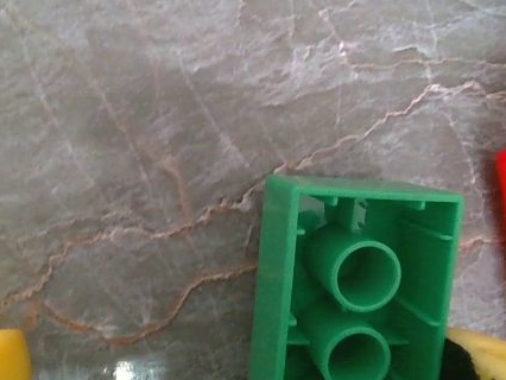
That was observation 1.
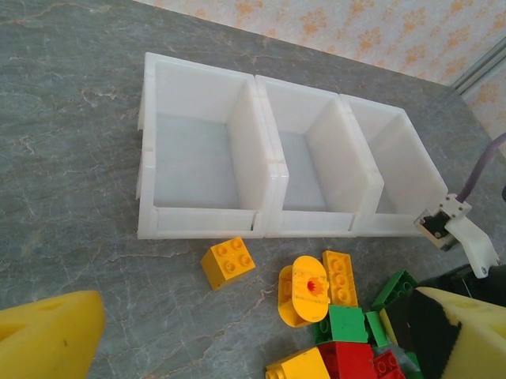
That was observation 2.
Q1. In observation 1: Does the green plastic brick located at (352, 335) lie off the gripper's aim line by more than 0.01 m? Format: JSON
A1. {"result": true}

